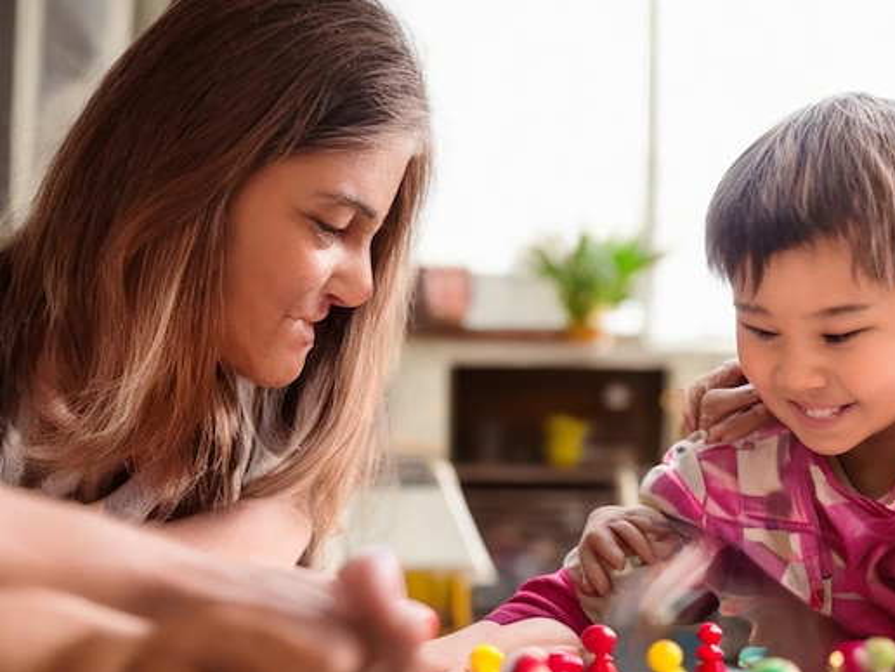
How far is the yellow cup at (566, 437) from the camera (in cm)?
484.8
